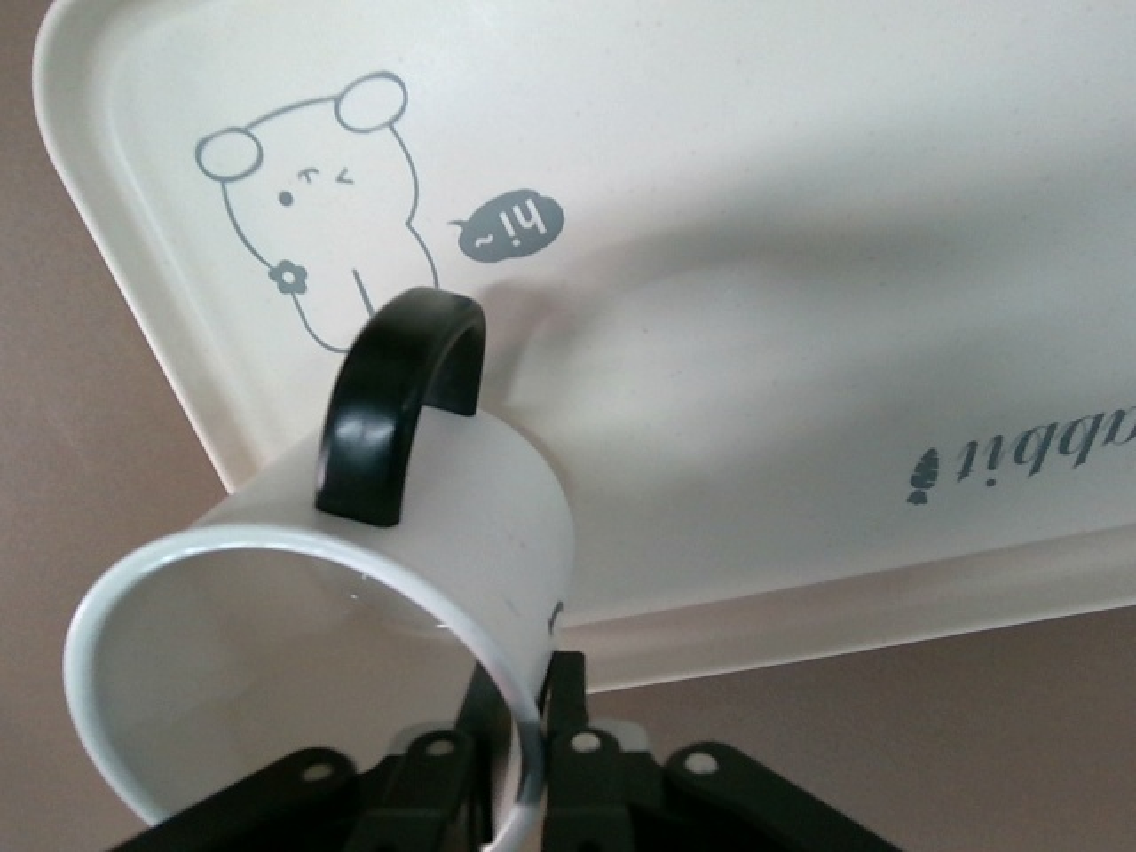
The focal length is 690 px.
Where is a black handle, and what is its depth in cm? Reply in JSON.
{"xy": [416, 355], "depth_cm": 12.1}
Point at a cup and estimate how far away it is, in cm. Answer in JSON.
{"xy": [286, 625], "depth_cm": 18.5}
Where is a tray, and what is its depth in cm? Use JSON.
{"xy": [794, 256], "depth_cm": 16.9}
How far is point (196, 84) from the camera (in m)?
0.17
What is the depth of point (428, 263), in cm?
17.9
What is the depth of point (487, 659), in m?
0.12
